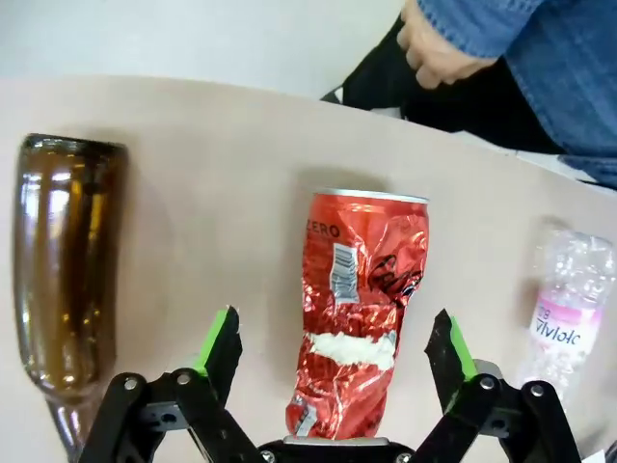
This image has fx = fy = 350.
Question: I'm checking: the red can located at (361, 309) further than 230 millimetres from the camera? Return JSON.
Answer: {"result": false}

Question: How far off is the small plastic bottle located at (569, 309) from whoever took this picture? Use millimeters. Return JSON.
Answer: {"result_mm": 173}

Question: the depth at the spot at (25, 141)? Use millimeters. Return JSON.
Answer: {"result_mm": 105}

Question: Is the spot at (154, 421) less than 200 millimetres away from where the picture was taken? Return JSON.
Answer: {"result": true}

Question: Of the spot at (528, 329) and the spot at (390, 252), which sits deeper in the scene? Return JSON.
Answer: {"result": "spot at (528, 329)"}

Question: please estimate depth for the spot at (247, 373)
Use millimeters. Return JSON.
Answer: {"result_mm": 188}

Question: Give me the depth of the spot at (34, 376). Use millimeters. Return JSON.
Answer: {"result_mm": 120}

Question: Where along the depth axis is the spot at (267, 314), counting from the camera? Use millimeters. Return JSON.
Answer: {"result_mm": 183}

